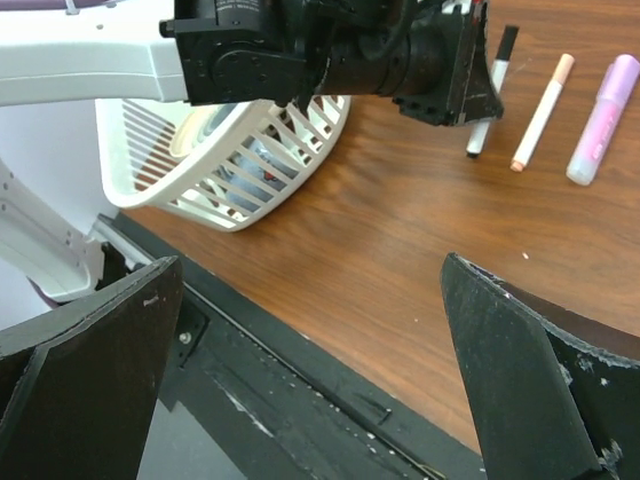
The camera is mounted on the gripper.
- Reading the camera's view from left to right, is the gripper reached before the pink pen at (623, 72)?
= yes
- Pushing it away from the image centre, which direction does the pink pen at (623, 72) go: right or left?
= right
